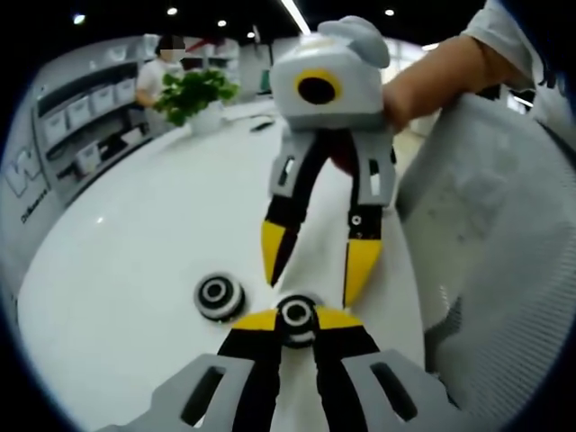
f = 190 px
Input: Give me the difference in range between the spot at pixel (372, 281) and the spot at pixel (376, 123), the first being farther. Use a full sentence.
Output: From the viewpoint, the spot at pixel (372, 281) is farther than the spot at pixel (376, 123) by approximately 41 mm.
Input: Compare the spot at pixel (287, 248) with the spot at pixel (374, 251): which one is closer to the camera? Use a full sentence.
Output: The nearer to the camera, of the spot at pixel (287, 248) and the spot at pixel (374, 251), is the spot at pixel (374, 251).
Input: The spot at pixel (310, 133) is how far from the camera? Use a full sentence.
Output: The estimated depth of the spot at pixel (310, 133) from the camera is 141 mm.
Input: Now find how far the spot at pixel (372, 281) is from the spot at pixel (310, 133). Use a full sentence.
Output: The distance from the spot at pixel (310, 133) to the spot at pixel (372, 281) is 135 mm.
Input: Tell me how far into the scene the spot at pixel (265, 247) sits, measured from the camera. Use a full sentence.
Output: The camera sees the spot at pixel (265, 247) at a depth of 141 mm.
